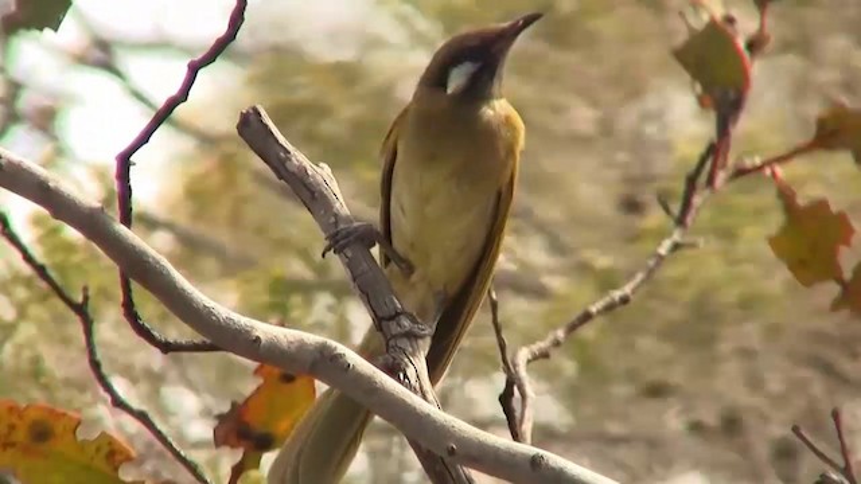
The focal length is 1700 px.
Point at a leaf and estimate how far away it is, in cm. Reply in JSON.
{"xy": [810, 237], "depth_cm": 49.0}
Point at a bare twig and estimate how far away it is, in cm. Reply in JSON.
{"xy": [606, 301], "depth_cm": 49.9}
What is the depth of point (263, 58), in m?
0.704
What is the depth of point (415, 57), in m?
0.705
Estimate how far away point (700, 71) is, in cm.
51.0
